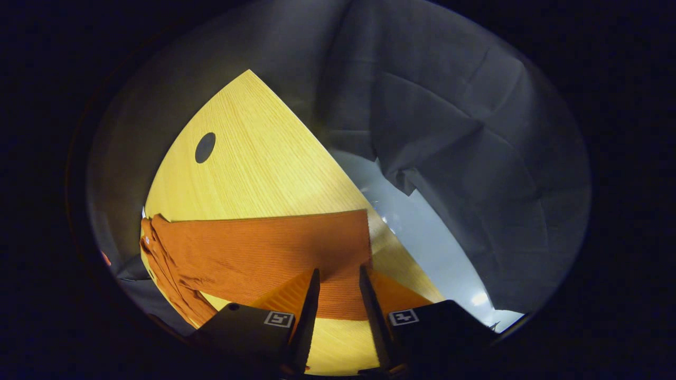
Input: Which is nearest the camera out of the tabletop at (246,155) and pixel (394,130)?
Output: the tabletop at (246,155)
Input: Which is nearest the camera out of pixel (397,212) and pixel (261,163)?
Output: pixel (261,163)
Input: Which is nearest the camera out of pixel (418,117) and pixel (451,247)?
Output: pixel (418,117)
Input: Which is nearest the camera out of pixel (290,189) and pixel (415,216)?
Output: pixel (290,189)
